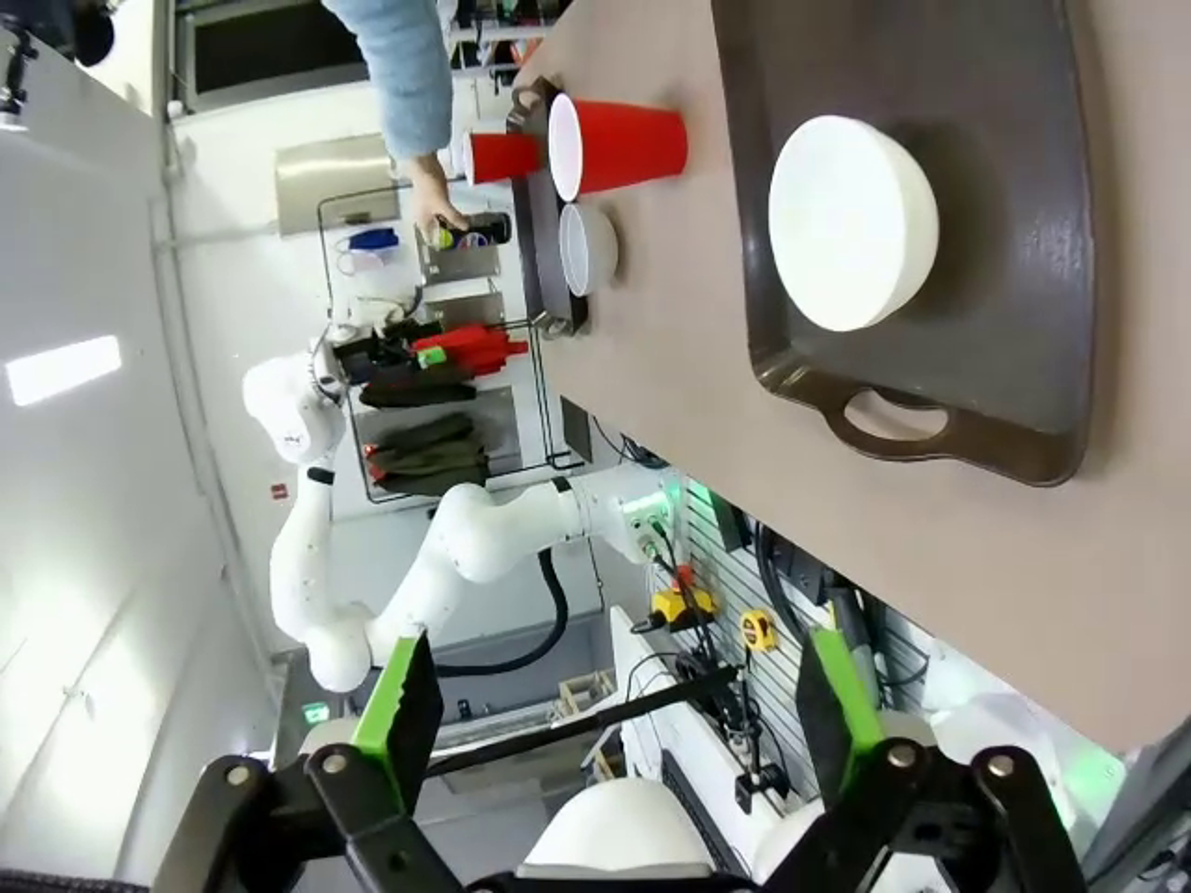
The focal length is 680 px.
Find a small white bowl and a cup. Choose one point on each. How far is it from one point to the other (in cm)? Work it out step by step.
Small white bowl: at (588, 250), depth ~ 73.9 cm
Cup: at (605, 144), depth ~ 52.5 cm
Difference across the image ~ 3.3 cm
Depth difference = 73.9 - 52.5 = 21.4 cm
Distance = sqrt(difference across the image**2 + depth difference**2) = sqrt(3.3**2 + 21.4**2) = 21.7 cm
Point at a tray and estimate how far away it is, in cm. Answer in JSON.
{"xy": [970, 82], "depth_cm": 26.0}
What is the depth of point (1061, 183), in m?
0.232
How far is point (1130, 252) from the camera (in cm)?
20.9
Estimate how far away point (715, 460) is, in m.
0.650
